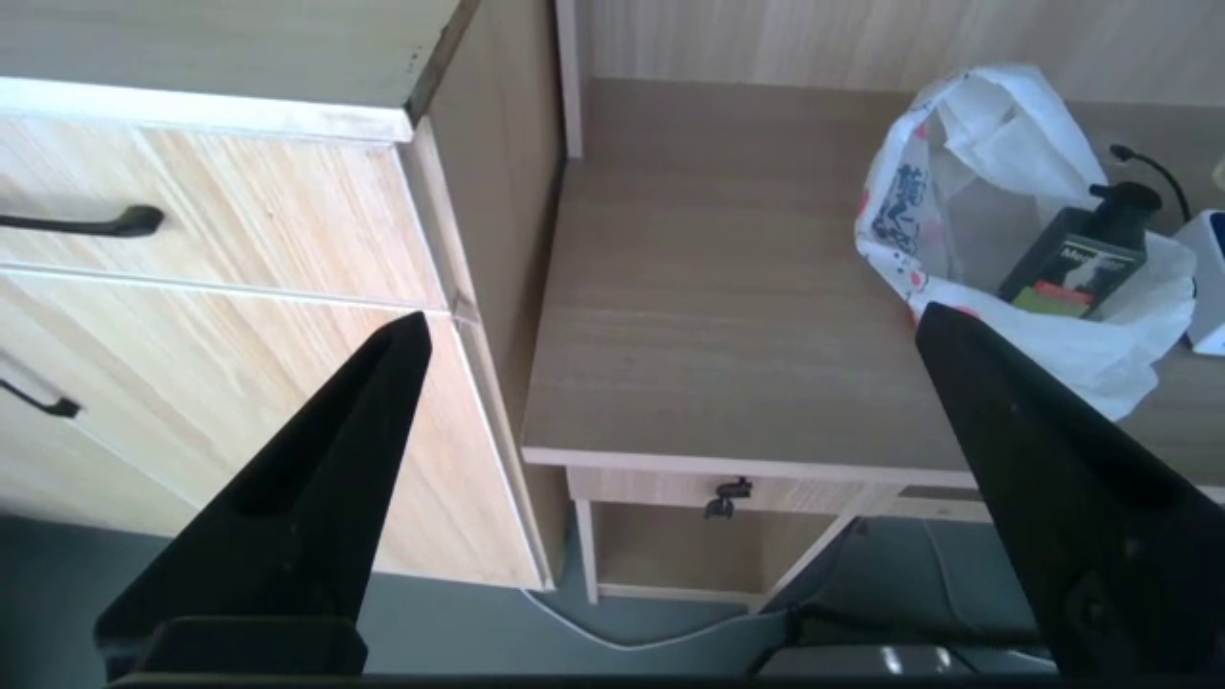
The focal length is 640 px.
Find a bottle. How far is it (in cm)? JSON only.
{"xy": [1086, 255], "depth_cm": 48.5}
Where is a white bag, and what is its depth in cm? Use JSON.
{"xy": [984, 163], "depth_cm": 59.1}
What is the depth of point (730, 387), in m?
0.511
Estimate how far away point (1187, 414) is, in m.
0.508
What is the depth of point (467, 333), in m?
0.444
